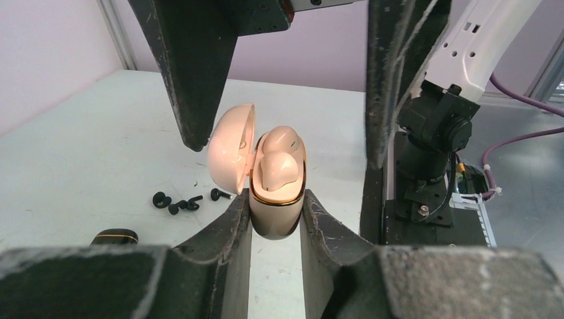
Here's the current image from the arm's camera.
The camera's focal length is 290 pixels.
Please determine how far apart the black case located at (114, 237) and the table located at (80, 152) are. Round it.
0.26 metres
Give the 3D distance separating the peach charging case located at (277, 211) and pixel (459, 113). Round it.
0.31 metres
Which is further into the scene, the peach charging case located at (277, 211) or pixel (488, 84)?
pixel (488, 84)
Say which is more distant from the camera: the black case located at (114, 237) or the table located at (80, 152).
the table
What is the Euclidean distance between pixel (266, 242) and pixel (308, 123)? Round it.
0.28 metres
